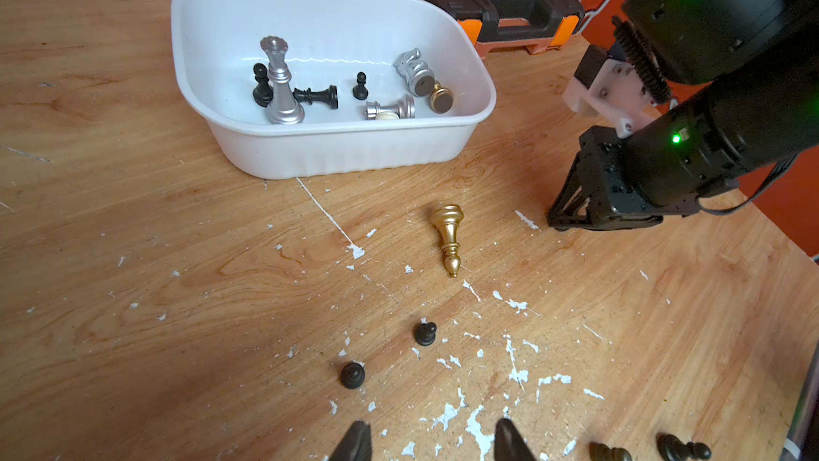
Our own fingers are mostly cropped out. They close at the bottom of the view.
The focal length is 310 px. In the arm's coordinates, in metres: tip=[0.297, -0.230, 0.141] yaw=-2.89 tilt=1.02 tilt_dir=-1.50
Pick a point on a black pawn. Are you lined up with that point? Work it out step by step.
Black pawn: at (262, 94)
Spot straight below the gripper: (377, 443)
Error right in the picture ≈ -0.125 m
Error up in the picture ≈ 0.255 m
Picture right, in the arm's axes = (cos(yaw), sin(yaw)) = (cos(-2.89), sin(-2.89)) = (-0.969, -0.249)
Picture up, in the arm's axes = (-sin(yaw), cos(yaw)) = (0.249, -0.969)
Move = error right × picture right + error up × picture up = -0.125 × (-0.969, -0.249) + 0.255 × (0.249, -0.969) = (0.185, -0.216) m
Goal = tip + move = (0.297, -0.230) + (0.185, -0.216) = (0.482, -0.446) m
Length of the move = √(0.185² + (-0.216)²) = 0.284 m
Lined up (within 0.02 m)? 0.284 ≥ 0.02, so no
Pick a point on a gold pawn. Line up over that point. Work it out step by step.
Gold pawn: at (448, 214)
Spot straight below the gripper: (377, 443)
Error right in the picture ≈ 0.043 m
Error up in the picture ≈ 0.156 m
Picture right, in the arm's axes = (cos(yaw), sin(yaw)) = (cos(-2.89), sin(-2.89)) = (-0.969, -0.249)
Picture up, in the arm's axes = (-sin(yaw), cos(yaw)) = (0.249, -0.969)
Move = error right × picture right + error up × picture up = 0.043 × (-0.969, -0.249) + 0.156 × (0.249, -0.969) = (-0.003, -0.162) m
Goal = tip + move = (0.297, -0.230) + (-0.003, -0.162) = (0.294, -0.392) m
Length of the move = √((-0.003)² + (-0.162)²) = 0.162 m
Lined up to begin with (within 0.02 m)? 0.162 ≥ 0.02, so no
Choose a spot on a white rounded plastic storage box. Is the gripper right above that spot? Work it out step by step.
White rounded plastic storage box: at (346, 30)
Spot straight below the gripper: (377, 443)
Error right in the picture ≈ -0.064 m
Error up in the picture ≈ 0.340 m
Picture right, in the arm's axes = (cos(yaw), sin(yaw)) = (cos(-2.89), sin(-2.89)) = (-0.969, -0.249)
Picture up, in the arm's axes = (-sin(yaw), cos(yaw)) = (0.249, -0.969)
Move = error right × picture right + error up × picture up = -0.064 × (-0.969, -0.249) + 0.340 × (0.249, -0.969) = (0.147, -0.314) m
Goal = tip + move = (0.297, -0.230) + (0.147, -0.314) = (0.444, -0.544) m
Length of the move = √(0.147² + (-0.314)²) = 0.347 m
Lined up (within 0.02 m)? 0.347 ≥ 0.02, so no
